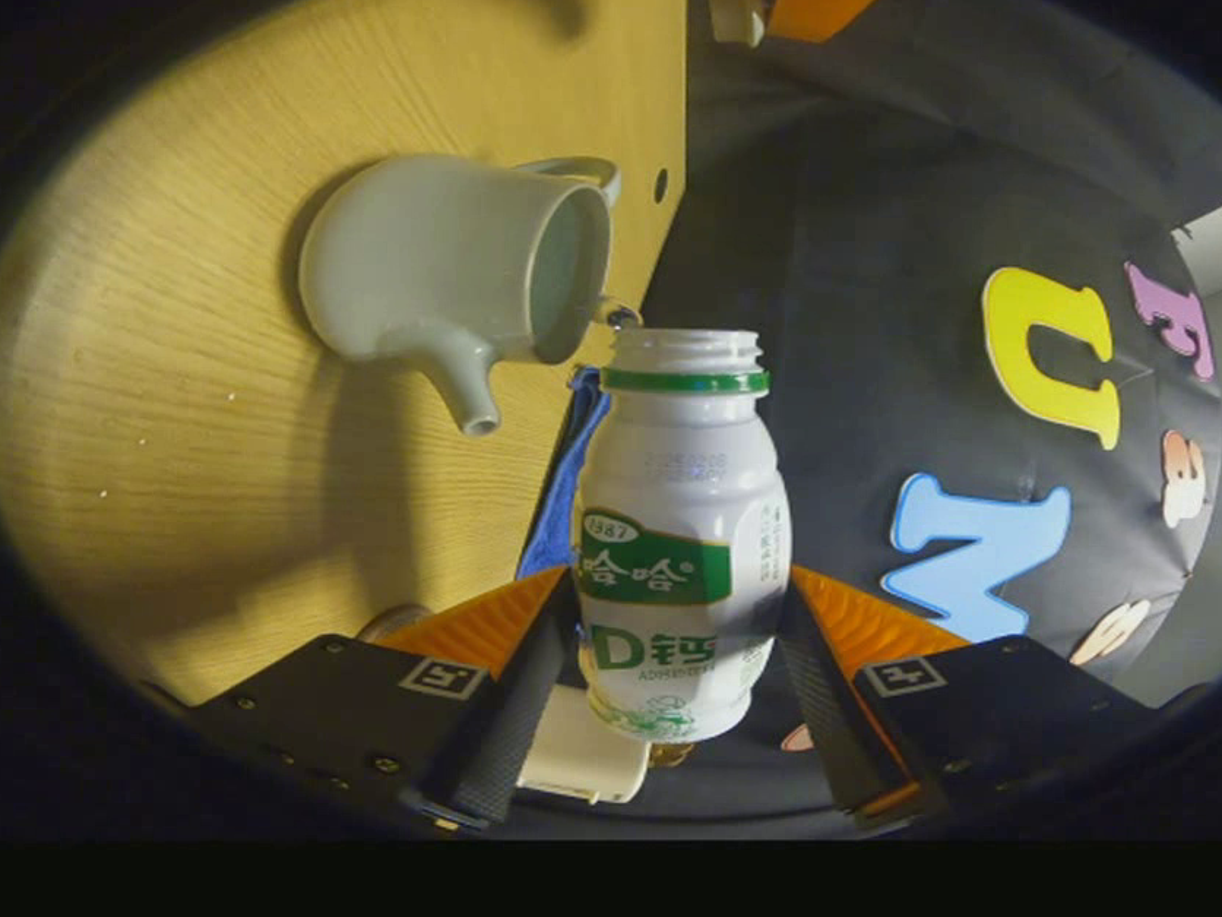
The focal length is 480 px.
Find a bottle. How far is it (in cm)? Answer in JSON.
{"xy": [680, 541], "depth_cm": 10.7}
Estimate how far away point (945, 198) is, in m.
0.525
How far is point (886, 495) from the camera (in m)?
0.506
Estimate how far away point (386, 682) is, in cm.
6.8
